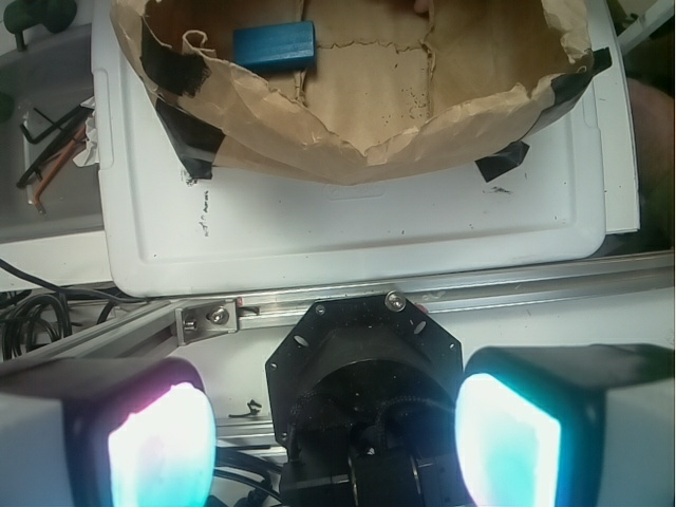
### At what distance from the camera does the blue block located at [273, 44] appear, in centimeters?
23.4 centimeters

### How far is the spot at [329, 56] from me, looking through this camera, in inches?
9.5 inches

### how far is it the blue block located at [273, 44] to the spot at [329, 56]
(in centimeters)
4.0 centimeters

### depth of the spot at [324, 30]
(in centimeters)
24.0 centimeters

